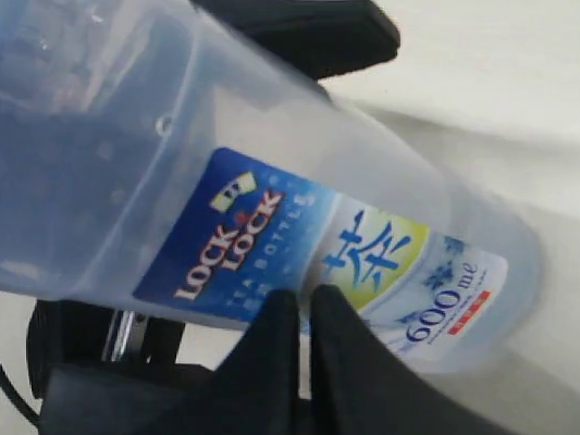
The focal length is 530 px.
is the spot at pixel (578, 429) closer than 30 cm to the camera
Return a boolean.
true
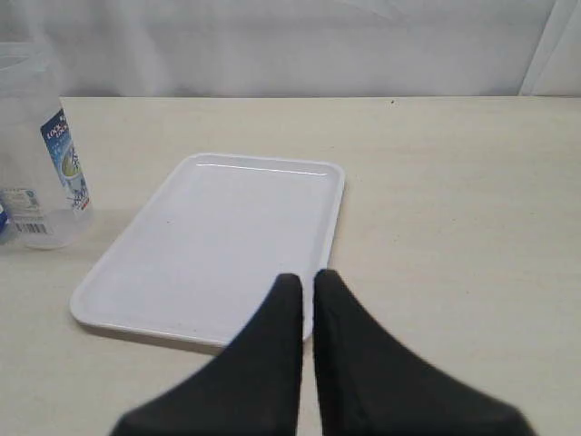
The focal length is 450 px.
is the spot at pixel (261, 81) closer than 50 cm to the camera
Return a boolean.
false
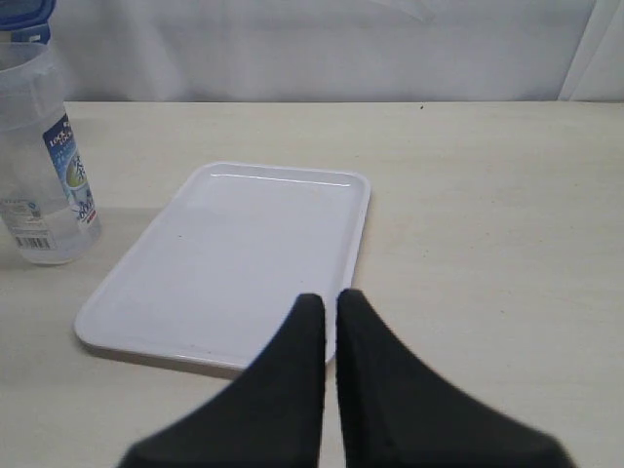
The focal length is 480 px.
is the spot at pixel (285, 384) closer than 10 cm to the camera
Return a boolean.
true
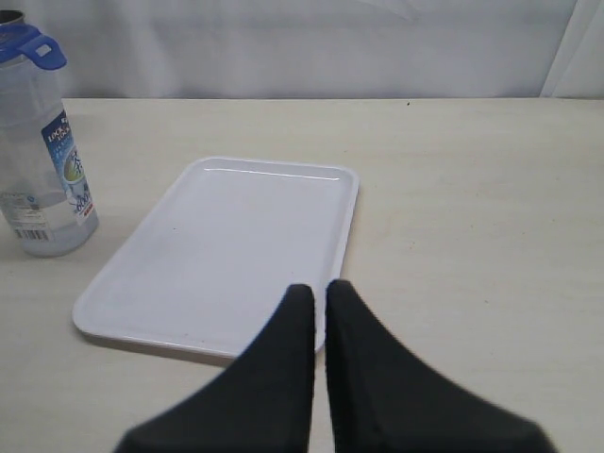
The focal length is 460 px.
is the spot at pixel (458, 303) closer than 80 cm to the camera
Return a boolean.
true
